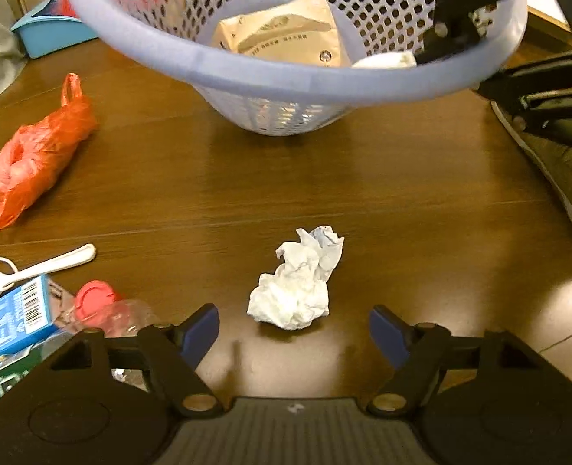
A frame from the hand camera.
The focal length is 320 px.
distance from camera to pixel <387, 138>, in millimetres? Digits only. 288
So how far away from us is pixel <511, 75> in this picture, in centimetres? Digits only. 9.3
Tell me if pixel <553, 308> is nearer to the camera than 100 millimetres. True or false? false
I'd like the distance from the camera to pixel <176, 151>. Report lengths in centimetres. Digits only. 27.3
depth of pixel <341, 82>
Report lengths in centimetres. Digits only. 9.4
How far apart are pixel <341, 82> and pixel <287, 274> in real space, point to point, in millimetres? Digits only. 118
